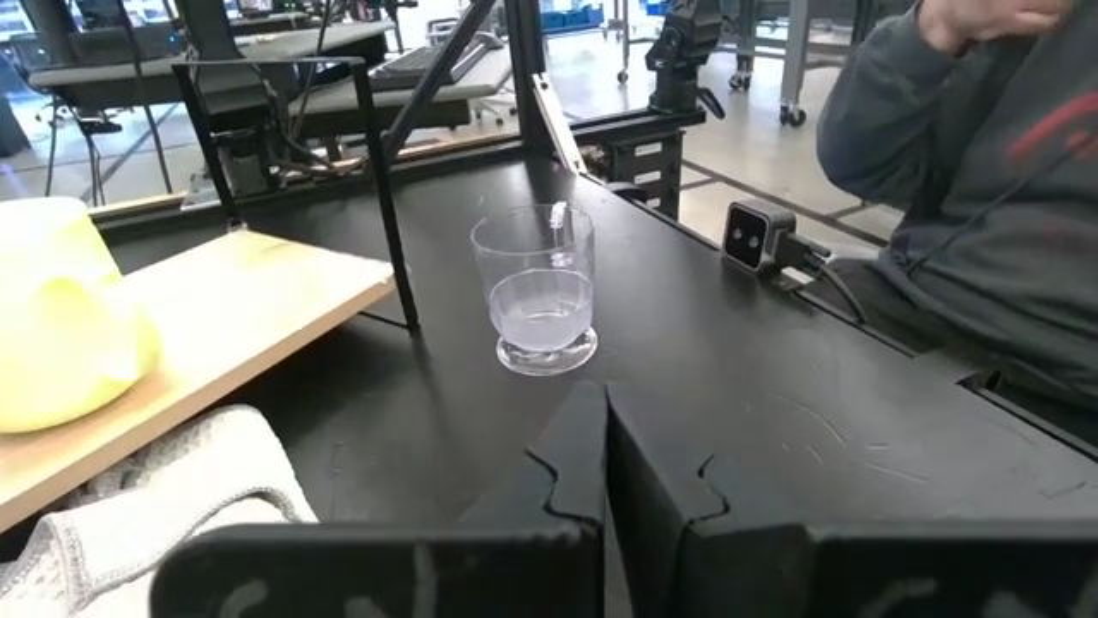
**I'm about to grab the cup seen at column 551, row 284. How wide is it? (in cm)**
approx. 6.5 centimetres

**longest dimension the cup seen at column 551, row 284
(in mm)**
approx. 109 millimetres

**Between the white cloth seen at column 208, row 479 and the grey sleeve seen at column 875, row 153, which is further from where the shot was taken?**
the grey sleeve

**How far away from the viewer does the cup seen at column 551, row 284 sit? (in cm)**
approx. 32.2 centimetres

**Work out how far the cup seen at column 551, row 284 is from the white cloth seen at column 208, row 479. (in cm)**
approx. 19.6 centimetres

